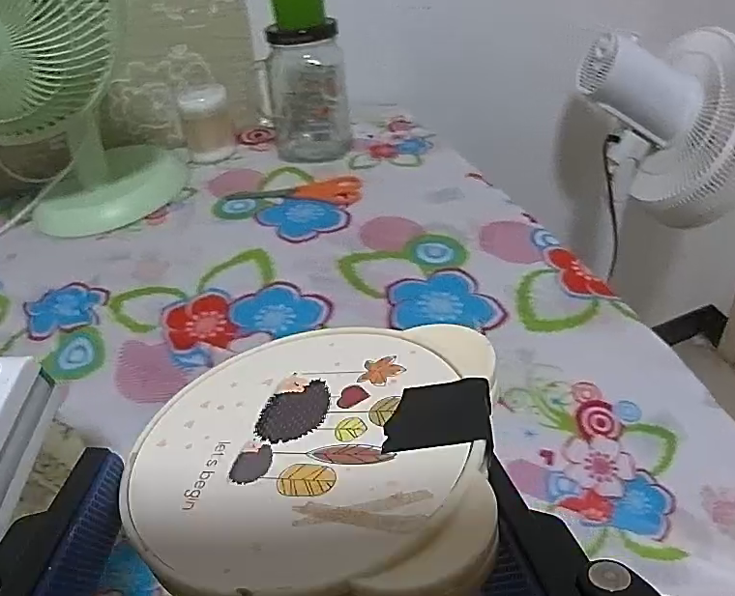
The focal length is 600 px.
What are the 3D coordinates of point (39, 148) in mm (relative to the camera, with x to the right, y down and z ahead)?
(-384, -181, 613)

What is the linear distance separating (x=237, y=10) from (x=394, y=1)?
19.3cm

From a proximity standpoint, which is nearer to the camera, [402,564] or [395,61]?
[402,564]

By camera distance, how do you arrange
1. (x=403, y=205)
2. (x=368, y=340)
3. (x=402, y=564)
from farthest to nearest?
(x=403, y=205)
(x=368, y=340)
(x=402, y=564)

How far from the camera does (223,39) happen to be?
629 mm

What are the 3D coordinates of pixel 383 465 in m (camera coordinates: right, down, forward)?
(0.003, 0.029, 0.100)

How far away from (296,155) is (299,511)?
53.6 centimetres

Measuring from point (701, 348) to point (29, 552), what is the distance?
1.583m

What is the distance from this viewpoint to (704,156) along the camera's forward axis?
64.2 cm

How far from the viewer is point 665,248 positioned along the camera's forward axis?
3.677 feet

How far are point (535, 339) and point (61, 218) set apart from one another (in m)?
0.444

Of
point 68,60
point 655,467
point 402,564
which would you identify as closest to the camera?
point 402,564

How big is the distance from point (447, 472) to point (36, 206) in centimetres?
58.8

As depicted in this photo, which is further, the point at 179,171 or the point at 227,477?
the point at 179,171

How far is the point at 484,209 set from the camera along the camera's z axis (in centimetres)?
50.9

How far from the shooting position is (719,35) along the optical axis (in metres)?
0.643

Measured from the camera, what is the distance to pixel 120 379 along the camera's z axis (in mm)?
362

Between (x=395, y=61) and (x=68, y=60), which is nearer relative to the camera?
(x=68, y=60)

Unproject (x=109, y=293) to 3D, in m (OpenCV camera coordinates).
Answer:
(-0.203, -0.004, 0.441)

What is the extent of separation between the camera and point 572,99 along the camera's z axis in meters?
0.840

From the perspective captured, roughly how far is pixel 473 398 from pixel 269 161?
54.3 cm

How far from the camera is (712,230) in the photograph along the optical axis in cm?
114.5

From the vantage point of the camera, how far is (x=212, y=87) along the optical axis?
610 millimetres
